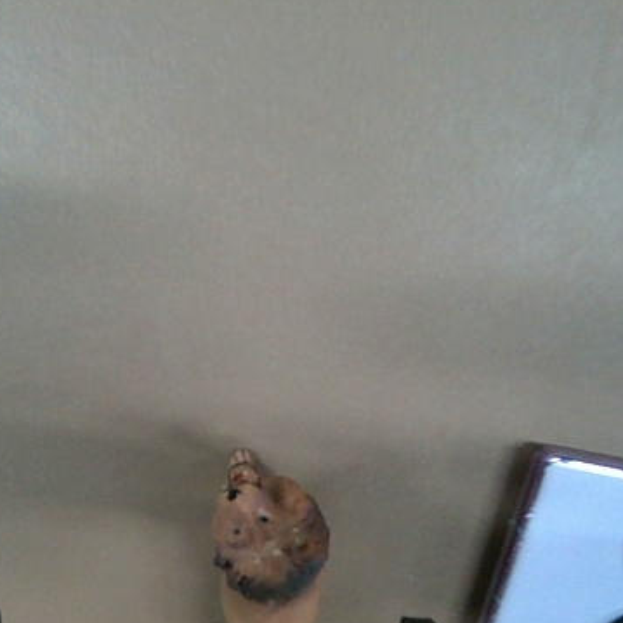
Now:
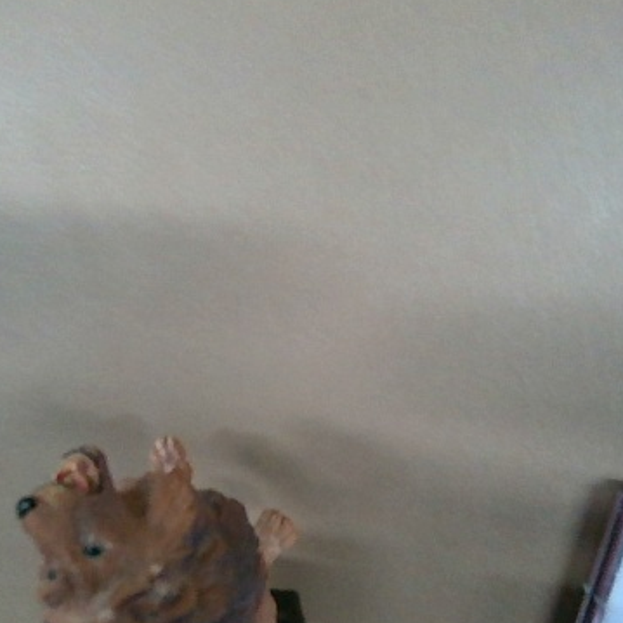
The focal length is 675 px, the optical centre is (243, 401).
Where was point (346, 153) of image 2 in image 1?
[338, 199]
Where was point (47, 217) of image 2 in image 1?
[98, 243]
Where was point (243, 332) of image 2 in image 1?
[257, 334]
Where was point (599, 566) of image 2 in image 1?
[520, 507]
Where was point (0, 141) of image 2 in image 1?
[59, 181]
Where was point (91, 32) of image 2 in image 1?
[137, 97]
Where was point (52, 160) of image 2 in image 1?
[103, 197]
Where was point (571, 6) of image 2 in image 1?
[505, 96]
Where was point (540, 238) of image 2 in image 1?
[481, 265]
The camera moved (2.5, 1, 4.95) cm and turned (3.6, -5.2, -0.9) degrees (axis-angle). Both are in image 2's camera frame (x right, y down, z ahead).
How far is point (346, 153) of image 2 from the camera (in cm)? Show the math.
Match in image 1: (338, 199)
Lens distortion: small
Corrected for the turn = (338, 199) rotated by (-3.6, 5.2, 0.9) degrees = (402, 243)
Shift in y = 243 − 153 = 90 px
Pixels from centre = 243 − 401 = -158 px
Depth = (focal length × move down − pixels from centre × move ahead) ÷ shift = (675 × 1 − (-158) × 4.95) ÷ 90 = (675 − (-782.1)) ÷ 90 = 1457.1 ÷ 90 = 16.2 cm
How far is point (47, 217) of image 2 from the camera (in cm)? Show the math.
Match in image 1: (98, 243)
Lens distortion: small
Corrected for the turn = (98, 243) rotated by (-3.6, 5.2, 0.9) degrees = (165, 287)
Shift in x = 165 − 47 = 118 px
Pixels from centre = 165 − 243 = -78 px
Depth = (focal length × move right − pixels from centre × move ahead) ÷ shift = (675 × 2.5 − (-78) × 4.95) ÷ 118 = (1687.5 − (-386.1)) ÷ 118 = 2073.6 ÷ 118 = 17.6 cm
